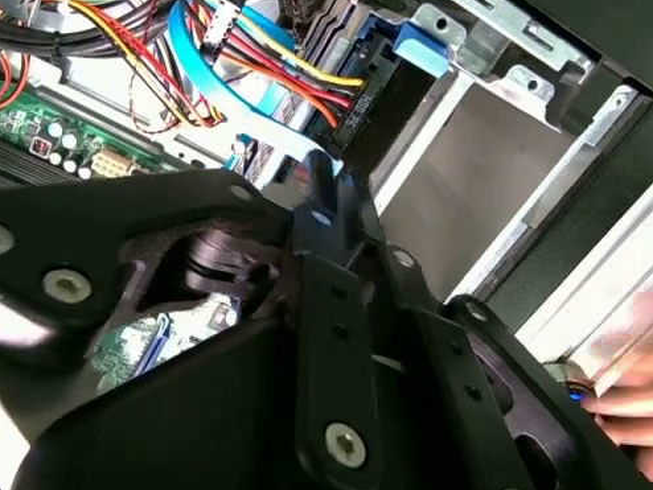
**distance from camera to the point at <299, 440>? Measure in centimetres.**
6.5

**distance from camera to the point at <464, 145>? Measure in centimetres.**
27.7

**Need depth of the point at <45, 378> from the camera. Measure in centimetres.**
6.8

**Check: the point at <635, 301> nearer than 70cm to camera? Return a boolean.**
True

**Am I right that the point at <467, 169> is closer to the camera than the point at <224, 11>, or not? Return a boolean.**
False

